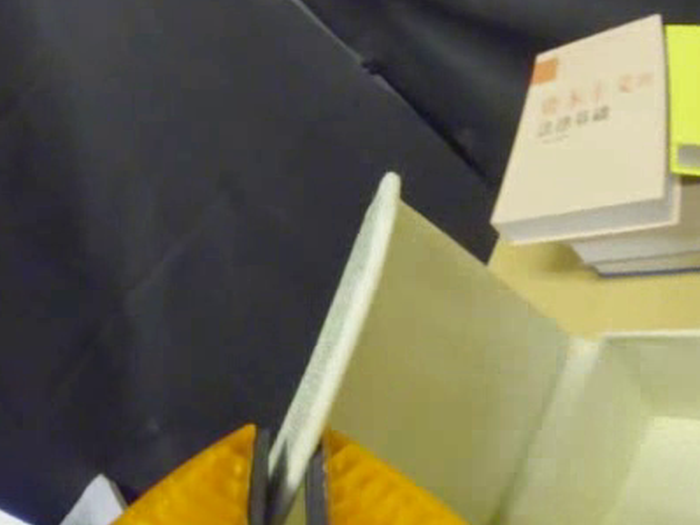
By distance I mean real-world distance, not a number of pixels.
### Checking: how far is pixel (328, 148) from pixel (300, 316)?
30.1 cm

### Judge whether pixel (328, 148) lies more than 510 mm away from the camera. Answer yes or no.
yes

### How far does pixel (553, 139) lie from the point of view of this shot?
49.8 cm

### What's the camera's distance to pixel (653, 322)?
44.4 cm

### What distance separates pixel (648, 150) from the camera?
40.3 cm

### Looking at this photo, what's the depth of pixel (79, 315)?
71.2 cm

